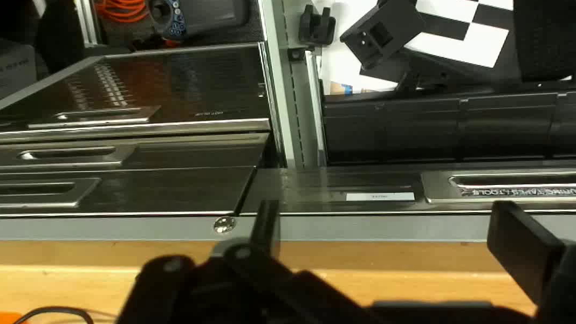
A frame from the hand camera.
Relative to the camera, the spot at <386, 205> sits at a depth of 37.9 cm.
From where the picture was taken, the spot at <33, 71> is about 140.3 cm away.
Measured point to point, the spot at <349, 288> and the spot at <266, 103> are 36.3 cm apart.
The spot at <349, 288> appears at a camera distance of 32.3 cm.
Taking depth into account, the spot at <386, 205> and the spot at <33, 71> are 144.7 cm apart.
